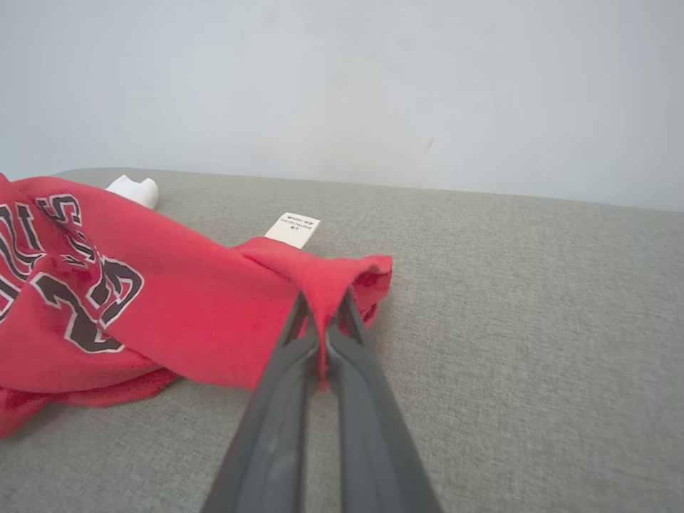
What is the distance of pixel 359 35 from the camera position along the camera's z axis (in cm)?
44.7

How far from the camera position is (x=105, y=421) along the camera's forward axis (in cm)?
16.7

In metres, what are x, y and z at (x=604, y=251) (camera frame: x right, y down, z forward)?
(0.182, -0.003, 0.241)

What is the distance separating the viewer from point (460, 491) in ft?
0.419

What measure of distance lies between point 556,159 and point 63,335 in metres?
0.516

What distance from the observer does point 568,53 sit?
0.385 meters

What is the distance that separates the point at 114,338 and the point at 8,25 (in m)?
0.808

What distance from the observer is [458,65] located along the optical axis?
1.403 ft

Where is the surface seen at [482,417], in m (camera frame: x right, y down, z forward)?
(0.063, 0.071, 0.150)

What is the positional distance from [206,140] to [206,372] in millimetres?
535

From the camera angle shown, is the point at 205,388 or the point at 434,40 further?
the point at 434,40

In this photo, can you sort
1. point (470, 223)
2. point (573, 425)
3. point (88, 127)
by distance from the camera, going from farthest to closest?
1. point (88, 127)
2. point (470, 223)
3. point (573, 425)

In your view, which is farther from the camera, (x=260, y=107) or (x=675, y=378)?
(x=260, y=107)

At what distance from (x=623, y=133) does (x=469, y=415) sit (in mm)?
422

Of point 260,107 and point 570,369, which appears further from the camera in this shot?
point 260,107

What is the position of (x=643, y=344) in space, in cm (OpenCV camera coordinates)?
(15.5, 4.5, 17.3)

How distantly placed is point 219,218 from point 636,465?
337 mm

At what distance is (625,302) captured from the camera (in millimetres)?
197

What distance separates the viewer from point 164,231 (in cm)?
18.2

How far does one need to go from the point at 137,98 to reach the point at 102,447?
62.6 cm

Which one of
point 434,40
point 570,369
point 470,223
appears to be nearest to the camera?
point 570,369

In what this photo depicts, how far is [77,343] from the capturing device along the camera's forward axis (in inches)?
6.71

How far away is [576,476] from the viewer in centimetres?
12.8
